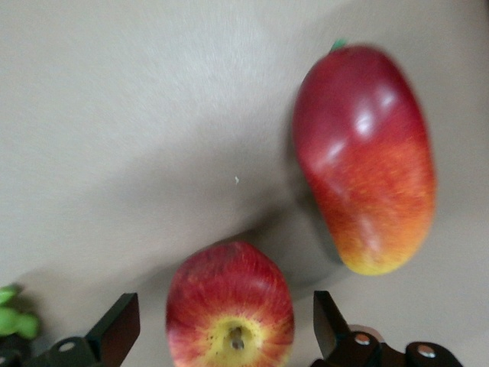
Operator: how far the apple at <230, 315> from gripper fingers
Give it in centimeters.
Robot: 2.3 cm.
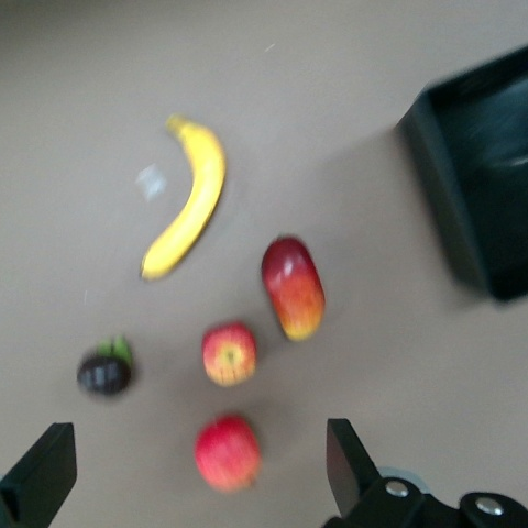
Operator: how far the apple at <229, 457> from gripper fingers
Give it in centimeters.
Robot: 35.4 cm.
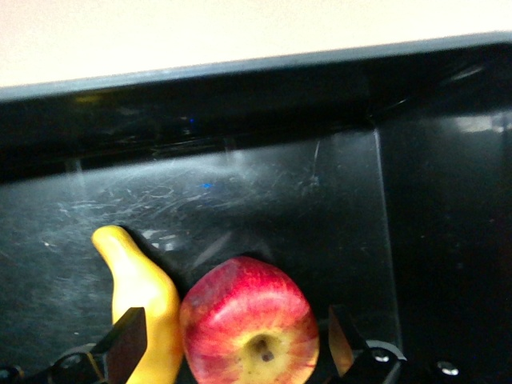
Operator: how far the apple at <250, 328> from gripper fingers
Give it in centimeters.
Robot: 2.6 cm.
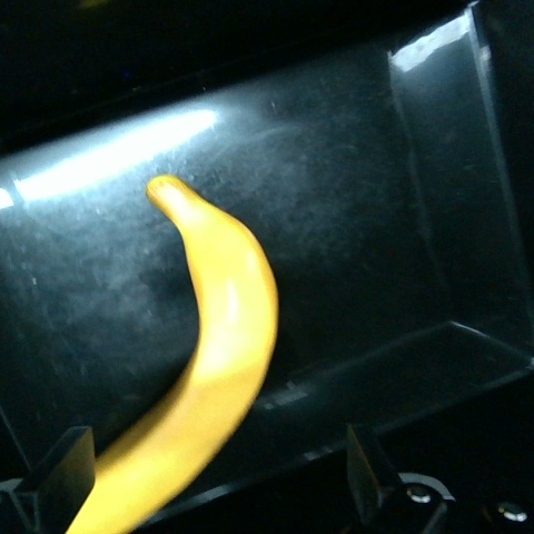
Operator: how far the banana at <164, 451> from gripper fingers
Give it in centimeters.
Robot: 5.0 cm.
